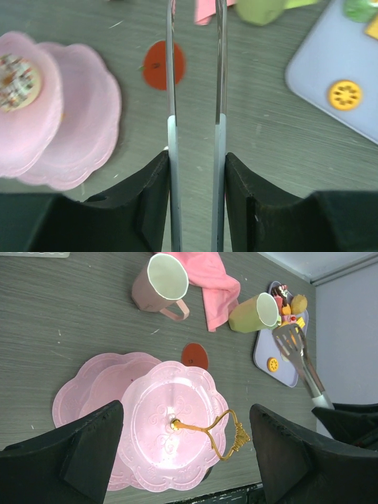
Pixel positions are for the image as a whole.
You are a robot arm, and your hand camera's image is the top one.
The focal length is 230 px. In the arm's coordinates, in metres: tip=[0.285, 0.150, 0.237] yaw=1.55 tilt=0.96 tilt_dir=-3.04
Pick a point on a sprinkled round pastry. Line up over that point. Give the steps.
Sprinkled round pastry: at (10, 81)
Spot straight below the gripper: (221, 150)
Gap right in the picture ~ -0.256 m
Gap up in the picture ~ 0.088 m
Picture right, in the arm's axes = (cos(yaw), sin(yaw)) = (cos(1.55), sin(1.55)) = (0.021, 1.000)
Picture up, in the arm's axes = (-sin(yaw), cos(yaw)) = (-1.000, 0.021)
Move = gap right * picture right + gap up * picture up = -0.256 * (0.021, 1.000) + 0.088 * (-1.000, 0.021) = (-0.093, -0.254) m
New position = tip + move = (0.285, 0.150) + (-0.093, -0.254) = (0.192, -0.104) m
Distance to move = sqrt((-0.093)**2 + (-0.254)**2) = 0.270 m
Already lined up (within 0.02 m)? 0.270 >= 0.02, so no
